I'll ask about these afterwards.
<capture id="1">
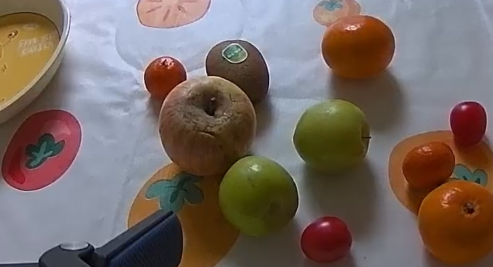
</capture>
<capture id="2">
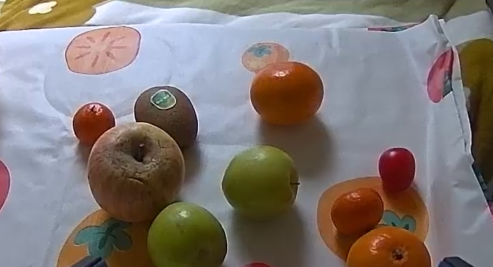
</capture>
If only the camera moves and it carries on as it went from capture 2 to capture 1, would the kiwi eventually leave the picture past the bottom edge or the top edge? the top edge
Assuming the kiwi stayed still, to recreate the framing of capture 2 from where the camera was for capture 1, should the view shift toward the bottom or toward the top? toward the top
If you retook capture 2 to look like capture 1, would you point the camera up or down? down
